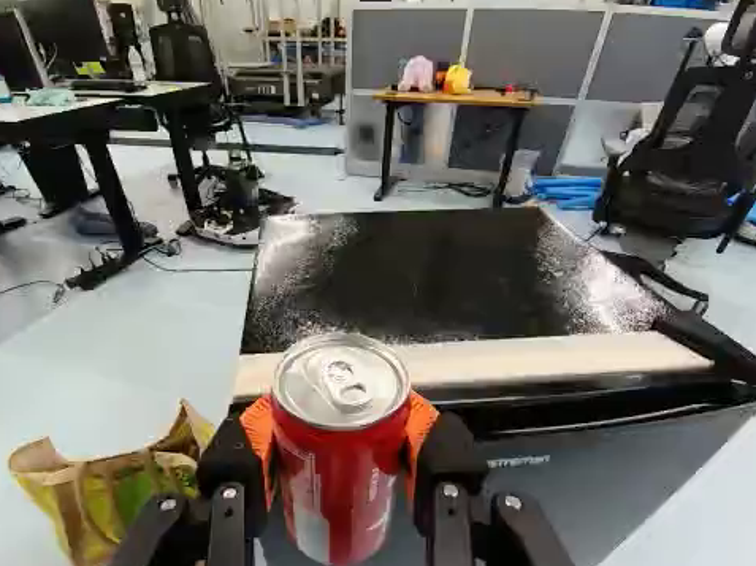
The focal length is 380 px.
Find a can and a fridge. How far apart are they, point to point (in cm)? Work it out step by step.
Can: pixel (338, 489), depth: about 15.1 cm
Fridge: pixel (409, 281), depth: about 44.7 cm
Difference in the image plane: about 15.4 cm
Depth difference = 44.7 - 15.1 = 29.6 cm
Total distance = sqrt(difference in the image plane^2 + depth difference^2) = sqrt(15.4^2 + 29.6^2) = 33.4 cm
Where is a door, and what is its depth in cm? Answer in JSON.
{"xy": [576, 489], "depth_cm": 37.5}
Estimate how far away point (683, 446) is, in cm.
34.7
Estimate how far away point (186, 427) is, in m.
0.83
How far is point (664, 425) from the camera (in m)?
0.33
